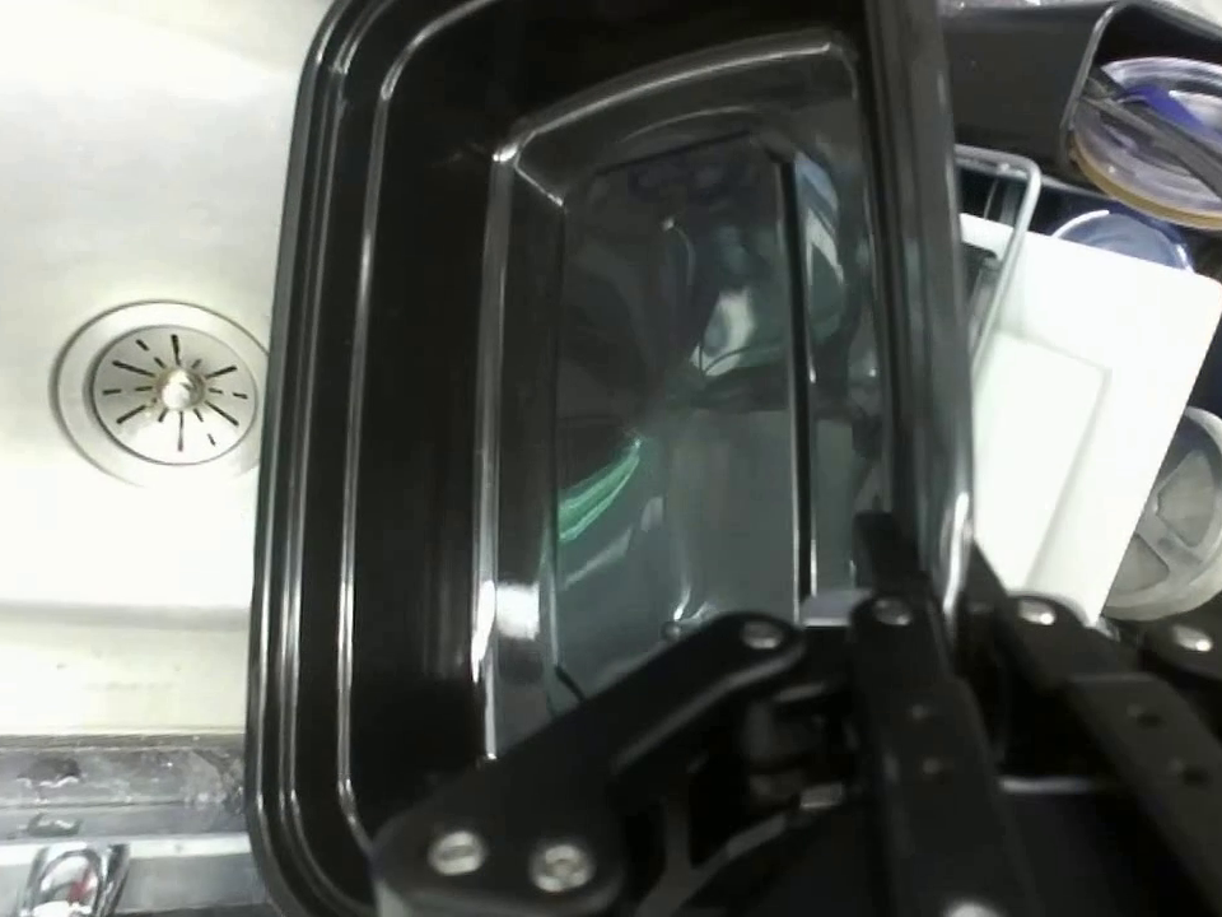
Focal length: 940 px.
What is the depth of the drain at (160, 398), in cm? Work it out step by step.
Physical span ≈ 10.5 cm
Opposite edges: (160, 303), (160, 482)
Span in the image = 482 - 303 = 179 px
Distance from the camera = focal length · physical span / span in the image = 940 · 10.5 / 179 = 55.1 cm
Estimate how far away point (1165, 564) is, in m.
0.38
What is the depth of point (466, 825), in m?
0.09
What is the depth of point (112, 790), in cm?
46.3
